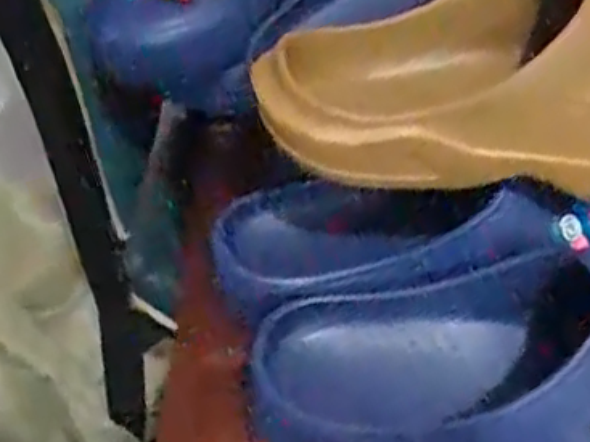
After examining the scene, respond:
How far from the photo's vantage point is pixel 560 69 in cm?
39.1

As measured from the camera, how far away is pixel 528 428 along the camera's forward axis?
0.440 m

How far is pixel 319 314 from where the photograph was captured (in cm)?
47.2

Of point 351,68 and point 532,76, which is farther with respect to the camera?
point 351,68

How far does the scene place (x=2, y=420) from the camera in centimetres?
92.4

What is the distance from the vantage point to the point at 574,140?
414 millimetres

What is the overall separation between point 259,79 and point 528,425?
0.705ft

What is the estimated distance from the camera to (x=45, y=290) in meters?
1.100

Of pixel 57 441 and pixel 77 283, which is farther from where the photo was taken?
pixel 77 283

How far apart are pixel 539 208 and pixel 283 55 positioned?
152mm

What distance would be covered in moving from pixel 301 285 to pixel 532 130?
146mm

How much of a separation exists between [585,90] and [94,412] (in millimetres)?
629

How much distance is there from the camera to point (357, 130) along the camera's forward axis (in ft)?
1.343

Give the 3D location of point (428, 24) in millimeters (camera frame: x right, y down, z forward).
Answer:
(69, -101, 460)

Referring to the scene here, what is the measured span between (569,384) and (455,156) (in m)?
0.128

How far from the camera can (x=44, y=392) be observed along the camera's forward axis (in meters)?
0.918

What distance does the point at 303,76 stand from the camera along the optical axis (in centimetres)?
44.9

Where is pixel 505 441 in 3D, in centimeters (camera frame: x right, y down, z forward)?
(10.5, 10.9, 44.2)

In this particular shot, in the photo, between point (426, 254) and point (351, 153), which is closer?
point (351, 153)

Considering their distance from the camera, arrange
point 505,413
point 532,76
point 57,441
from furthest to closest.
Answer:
point 57,441
point 505,413
point 532,76

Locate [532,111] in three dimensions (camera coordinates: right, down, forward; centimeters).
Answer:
(10.8, -5.0, 40.2)

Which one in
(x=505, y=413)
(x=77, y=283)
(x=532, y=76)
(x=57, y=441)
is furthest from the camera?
(x=77, y=283)

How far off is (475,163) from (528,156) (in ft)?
0.083
